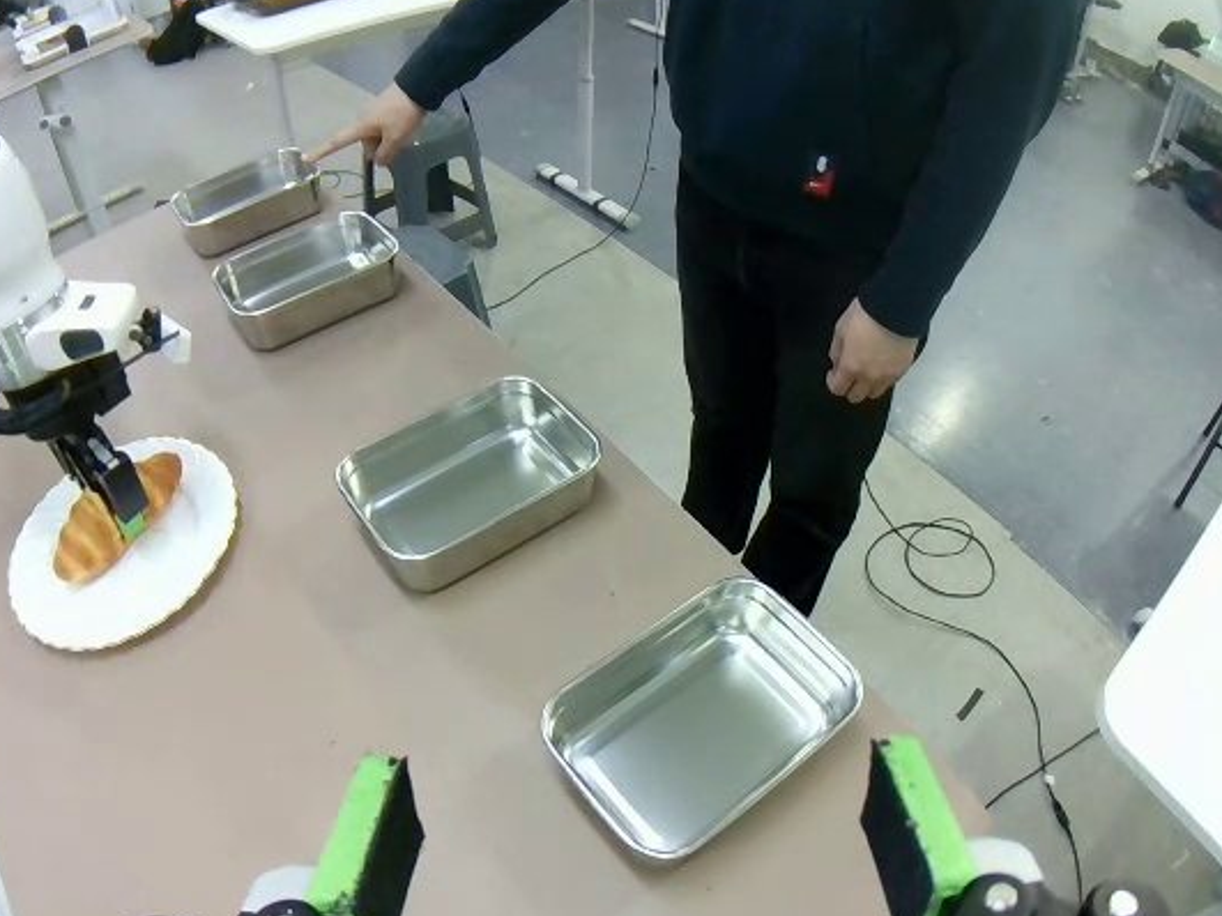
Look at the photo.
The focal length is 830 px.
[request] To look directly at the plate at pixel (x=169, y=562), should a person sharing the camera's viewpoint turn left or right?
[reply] left
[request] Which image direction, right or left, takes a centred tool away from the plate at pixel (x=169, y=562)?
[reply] right
